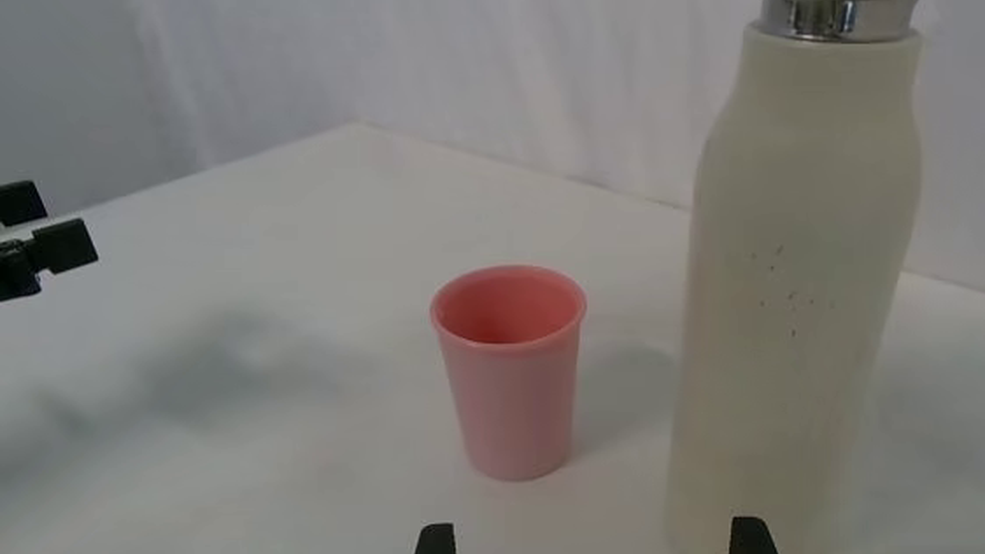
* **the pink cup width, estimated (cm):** 6
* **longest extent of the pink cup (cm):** 10
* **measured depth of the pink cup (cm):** 28
